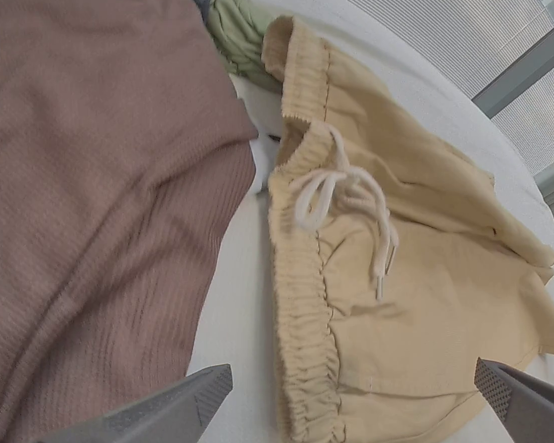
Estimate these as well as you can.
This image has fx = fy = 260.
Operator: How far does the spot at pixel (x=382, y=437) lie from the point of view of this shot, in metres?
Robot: 0.107 m
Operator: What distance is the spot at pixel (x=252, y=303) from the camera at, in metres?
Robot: 0.130 m
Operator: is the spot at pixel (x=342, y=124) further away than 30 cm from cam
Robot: no
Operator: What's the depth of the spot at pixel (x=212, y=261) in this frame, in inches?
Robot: 5.0 in
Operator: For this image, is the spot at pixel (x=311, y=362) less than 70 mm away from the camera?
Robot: no
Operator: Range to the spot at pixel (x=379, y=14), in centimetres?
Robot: 93.2 cm
